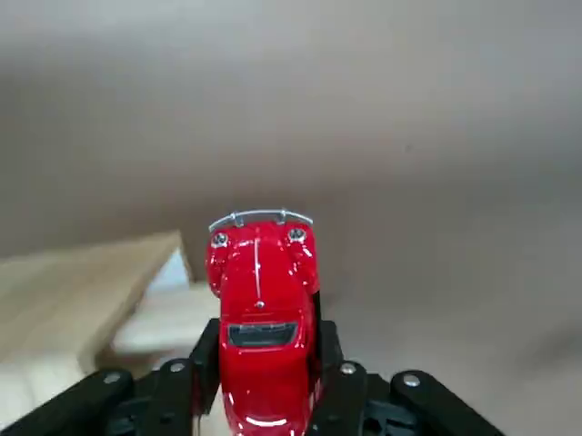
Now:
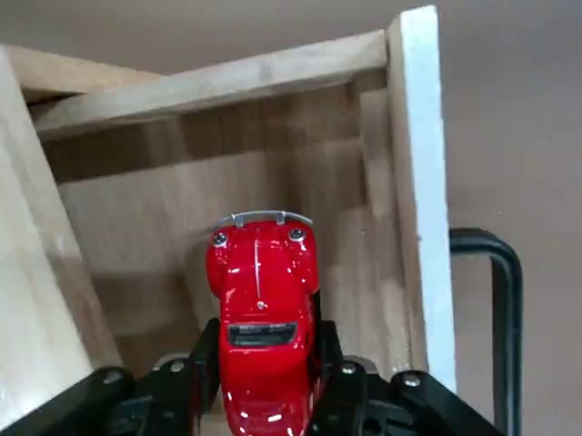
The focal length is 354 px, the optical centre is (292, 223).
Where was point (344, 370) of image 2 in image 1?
on the gripper
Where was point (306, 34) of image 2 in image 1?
[237, 191]
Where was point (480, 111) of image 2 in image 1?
[353, 240]
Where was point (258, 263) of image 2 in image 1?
moved
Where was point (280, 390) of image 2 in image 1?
moved
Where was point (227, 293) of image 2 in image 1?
moved
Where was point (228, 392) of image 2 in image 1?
moved
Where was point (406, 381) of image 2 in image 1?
on the gripper
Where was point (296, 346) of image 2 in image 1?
moved
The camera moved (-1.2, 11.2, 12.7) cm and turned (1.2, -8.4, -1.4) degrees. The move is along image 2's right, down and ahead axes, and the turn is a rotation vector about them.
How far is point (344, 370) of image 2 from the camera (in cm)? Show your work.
Match in image 1: it moves with the camera, so can't triangulate
Depth by eye ≈ 10.5 cm
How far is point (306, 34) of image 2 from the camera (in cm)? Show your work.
Match in image 1: (237, 191)
Lens distortion: small
With the camera's turn undone = (237, 191) rotated by (-1.2, 8.4, 1.4) degrees = (290, 198)
Shift in y = 198 - 34 = 164 px
Pixels from centre = 198 - 223 = -25 px
Depth = (focal length * move down - pixels from centre * move ahead) / shift = (354 * 11.2 - (-25) * 12.7) / 164 = (3964.8 - (-317.5)) / 164 = 4282.3 / 164 = 26.1 cm
